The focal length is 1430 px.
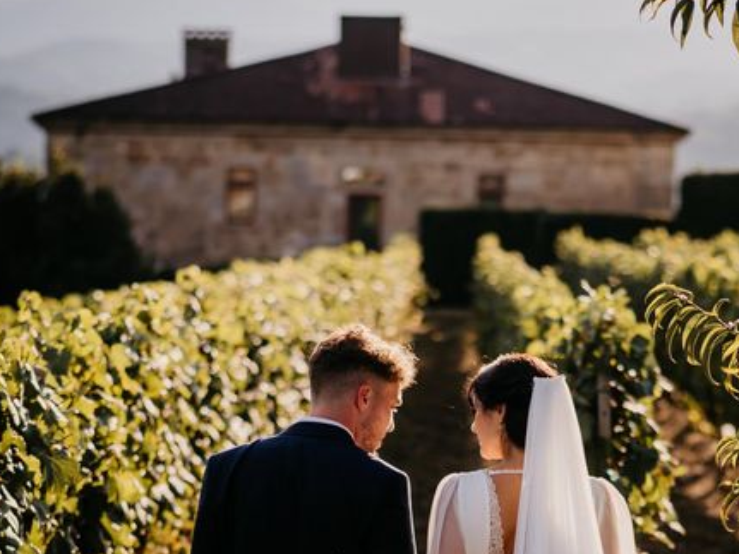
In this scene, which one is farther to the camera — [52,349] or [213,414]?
[213,414]

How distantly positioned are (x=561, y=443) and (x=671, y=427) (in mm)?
14490

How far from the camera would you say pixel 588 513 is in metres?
3.94

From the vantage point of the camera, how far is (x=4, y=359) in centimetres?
497

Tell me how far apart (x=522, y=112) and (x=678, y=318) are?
1517 inches

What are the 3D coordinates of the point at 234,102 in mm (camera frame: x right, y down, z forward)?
(-3955, -5109, 41998)

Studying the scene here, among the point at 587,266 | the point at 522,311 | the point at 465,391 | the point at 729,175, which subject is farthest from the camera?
the point at 729,175

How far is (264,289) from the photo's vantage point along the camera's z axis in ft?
39.4

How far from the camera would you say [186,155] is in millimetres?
41751

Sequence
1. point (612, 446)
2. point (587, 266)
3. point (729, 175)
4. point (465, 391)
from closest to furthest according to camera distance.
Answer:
1. point (465, 391)
2. point (612, 446)
3. point (587, 266)
4. point (729, 175)

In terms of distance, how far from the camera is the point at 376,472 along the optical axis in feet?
12.5

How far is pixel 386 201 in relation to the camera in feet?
136

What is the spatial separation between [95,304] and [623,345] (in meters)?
3.03

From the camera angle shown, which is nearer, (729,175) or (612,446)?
(612,446)

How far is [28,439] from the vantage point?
4.95 m

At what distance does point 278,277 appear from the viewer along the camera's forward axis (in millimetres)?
13897

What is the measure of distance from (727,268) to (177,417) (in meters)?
10.9

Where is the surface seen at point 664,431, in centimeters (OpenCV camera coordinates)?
(365, 191, 1751)

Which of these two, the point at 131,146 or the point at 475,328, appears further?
the point at 131,146

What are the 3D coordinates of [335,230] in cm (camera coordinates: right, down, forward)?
(-100, -135, 4169)

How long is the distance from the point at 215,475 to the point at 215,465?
0.03 metres

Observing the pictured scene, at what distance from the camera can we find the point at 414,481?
1297 centimetres

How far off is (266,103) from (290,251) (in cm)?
437
